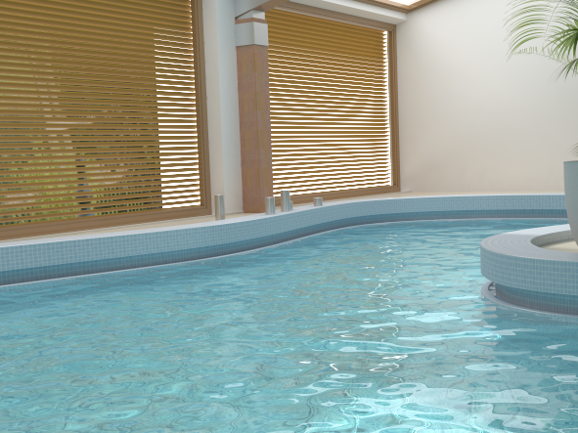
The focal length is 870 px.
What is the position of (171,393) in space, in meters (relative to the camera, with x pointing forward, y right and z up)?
(3.77, -0.51, -0.77)

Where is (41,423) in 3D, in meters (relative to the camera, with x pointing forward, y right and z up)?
(3.42, -0.97, -0.81)

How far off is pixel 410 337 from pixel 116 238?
13.1 ft

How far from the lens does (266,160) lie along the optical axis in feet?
37.8

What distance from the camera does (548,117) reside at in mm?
14138

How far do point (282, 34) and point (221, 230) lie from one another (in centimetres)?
522

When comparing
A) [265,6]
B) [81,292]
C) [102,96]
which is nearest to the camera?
[81,292]

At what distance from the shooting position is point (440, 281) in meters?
6.66

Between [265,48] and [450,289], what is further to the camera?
[265,48]

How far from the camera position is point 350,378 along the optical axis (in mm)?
3891

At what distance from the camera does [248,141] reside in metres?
11.4

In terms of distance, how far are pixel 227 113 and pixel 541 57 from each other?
5817 mm

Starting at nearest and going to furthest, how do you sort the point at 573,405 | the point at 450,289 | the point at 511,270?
the point at 573,405 → the point at 511,270 → the point at 450,289

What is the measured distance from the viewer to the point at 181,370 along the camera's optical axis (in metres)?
4.17

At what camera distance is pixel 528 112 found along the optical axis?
14320 mm

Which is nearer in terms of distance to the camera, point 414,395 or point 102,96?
point 414,395

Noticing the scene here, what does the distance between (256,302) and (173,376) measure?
1.99 m

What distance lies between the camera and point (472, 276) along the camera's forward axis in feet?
22.5

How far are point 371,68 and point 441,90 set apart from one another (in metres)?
1.30

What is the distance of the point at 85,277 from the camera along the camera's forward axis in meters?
7.71

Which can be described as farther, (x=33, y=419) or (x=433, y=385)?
(x=433, y=385)

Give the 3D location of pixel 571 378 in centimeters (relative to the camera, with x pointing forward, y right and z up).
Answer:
(373, 123, -71)

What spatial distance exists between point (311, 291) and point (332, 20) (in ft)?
27.6
